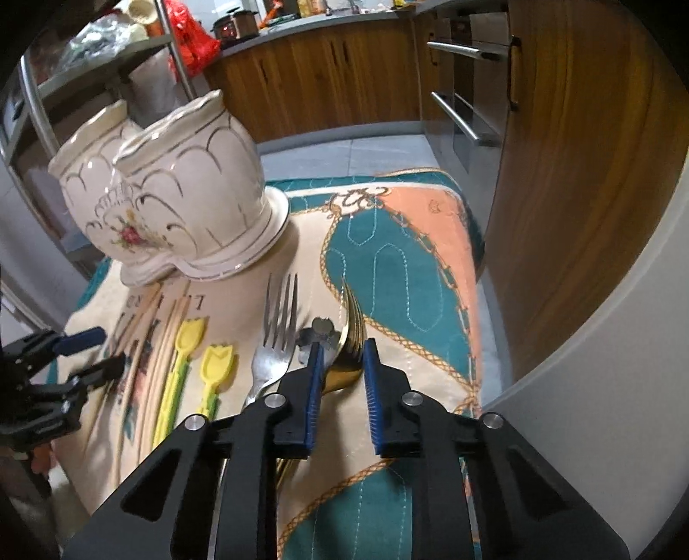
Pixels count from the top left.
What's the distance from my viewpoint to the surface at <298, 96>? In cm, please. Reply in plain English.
Relative to the camera, the surface at <298, 96> sits at a depth of 122.3 centimetres.
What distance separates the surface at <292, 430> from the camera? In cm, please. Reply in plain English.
Seen from the camera, the surface at <292, 430> lies at a depth of 6.9 centimetres.
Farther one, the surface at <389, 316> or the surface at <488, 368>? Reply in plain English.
Of the two, the surface at <389, 316> and the surface at <488, 368>, the farther is the surface at <488, 368>.
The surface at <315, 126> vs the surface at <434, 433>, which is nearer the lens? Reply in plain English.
Of the surface at <315, 126> and the surface at <434, 433>, the lower depth value goes to the surface at <434, 433>.
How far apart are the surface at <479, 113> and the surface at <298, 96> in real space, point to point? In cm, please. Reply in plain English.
The segment joining the surface at <479, 113> and the surface at <298, 96> has a length of 114.6 centimetres.
